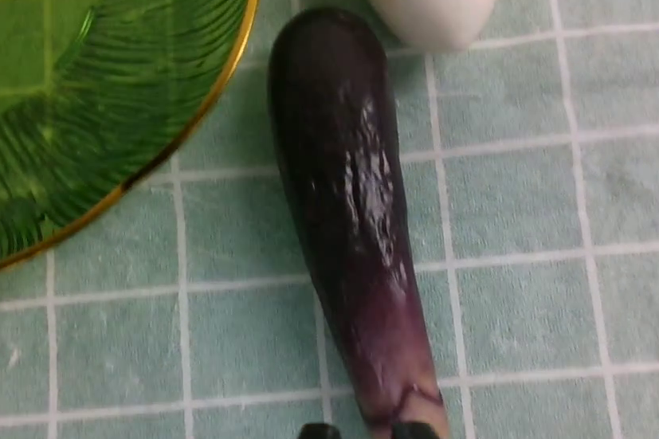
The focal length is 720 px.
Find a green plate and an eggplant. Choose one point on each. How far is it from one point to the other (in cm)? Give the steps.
Green plate: at (10, 98), depth ~ 27.8 cm
Eggplant: at (329, 86), depth ~ 23.2 cm
Gap across the image ~ 12.3 cm
Depth gap = 27.8 - 23.2 = 4.6 cm
Distance = sqrt(gap across the image**2 + depth gap**2) = sqrt(12.3**2 + 4.6**2) = 13.1 cm
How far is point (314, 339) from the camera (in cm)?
25.4
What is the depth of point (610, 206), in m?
0.258
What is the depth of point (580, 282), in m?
0.253
